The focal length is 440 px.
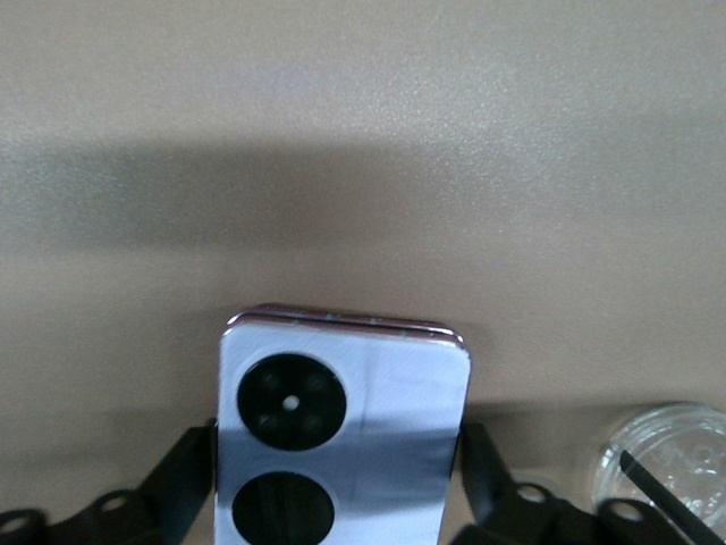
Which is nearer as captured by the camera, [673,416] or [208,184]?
[208,184]

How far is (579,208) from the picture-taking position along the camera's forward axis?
0.450 feet

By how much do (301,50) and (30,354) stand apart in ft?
0.431

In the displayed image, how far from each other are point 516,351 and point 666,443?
6.9cm

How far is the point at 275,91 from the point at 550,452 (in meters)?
0.154

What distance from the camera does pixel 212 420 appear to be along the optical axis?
154 mm

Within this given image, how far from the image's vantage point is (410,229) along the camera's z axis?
13.8 centimetres

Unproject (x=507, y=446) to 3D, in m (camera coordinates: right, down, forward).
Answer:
(0.052, 0.063, 0.159)

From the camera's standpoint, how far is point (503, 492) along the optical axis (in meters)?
0.111

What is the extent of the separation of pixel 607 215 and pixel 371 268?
0.077 metres

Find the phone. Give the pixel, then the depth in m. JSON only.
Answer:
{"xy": [339, 438], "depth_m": 0.136}

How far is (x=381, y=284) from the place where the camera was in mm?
142

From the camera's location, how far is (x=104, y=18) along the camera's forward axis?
0.396 feet

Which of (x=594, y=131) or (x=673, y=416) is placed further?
(x=673, y=416)

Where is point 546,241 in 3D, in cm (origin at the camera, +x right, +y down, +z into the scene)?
(5.8, -1.1, 14.0)

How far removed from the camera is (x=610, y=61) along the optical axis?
4.99 inches

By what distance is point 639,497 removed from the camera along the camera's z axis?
16.2 centimetres
